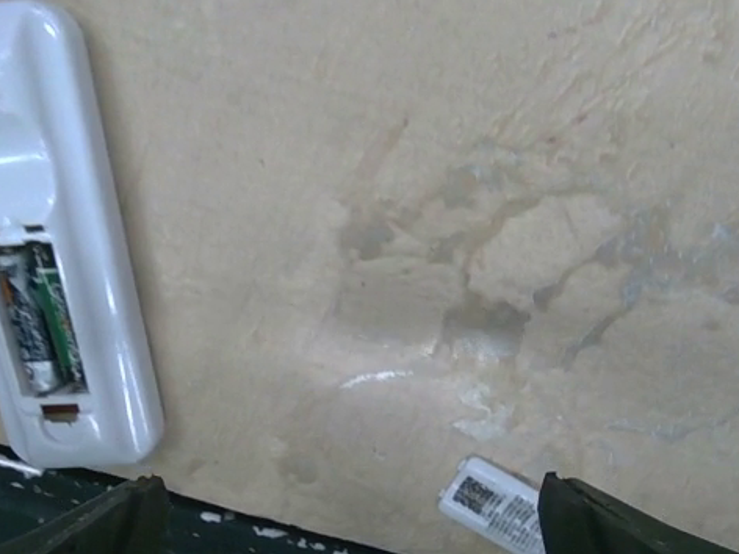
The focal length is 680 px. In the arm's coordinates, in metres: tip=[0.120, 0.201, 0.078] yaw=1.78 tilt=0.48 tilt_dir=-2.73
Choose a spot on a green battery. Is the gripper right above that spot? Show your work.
Green battery: pixel (52, 299)
Where the gripper would land: (378, 372)
Gap right in the picture: about -0.091 m
Gap up in the picture: about 0.027 m
Picture right, in the arm's axes = (cos(yaw), sin(yaw)) = (cos(1.78), sin(1.78)) = (-0.208, 0.978)
Picture up, in the arm's axes = (-sin(yaw), cos(yaw)) = (-0.978, -0.208)
Move = gap right * picture right + gap up * picture up = -0.091 * (-0.208, 0.978) + 0.027 * (-0.978, -0.208) = (-0.007, -0.095) m
Goal = tip + move = (0.120, 0.201) + (-0.007, -0.095) = (0.113, 0.106) m
Distance to move = sqrt((-0.007)^2 + (-0.095)^2) = 0.095 m
Lined up (within 0.02 m)? 0.095 >= 0.02, so no
